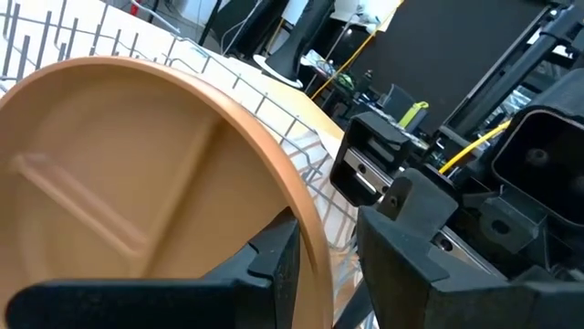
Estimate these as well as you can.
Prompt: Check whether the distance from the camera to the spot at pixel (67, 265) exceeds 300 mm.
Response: No

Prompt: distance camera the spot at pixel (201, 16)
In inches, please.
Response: 146.8 in

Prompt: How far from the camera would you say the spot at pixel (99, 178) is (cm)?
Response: 15.0 cm

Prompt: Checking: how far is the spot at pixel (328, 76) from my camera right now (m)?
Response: 2.488 m

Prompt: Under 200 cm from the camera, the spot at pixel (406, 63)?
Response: No

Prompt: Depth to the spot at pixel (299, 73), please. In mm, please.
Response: 2503 mm

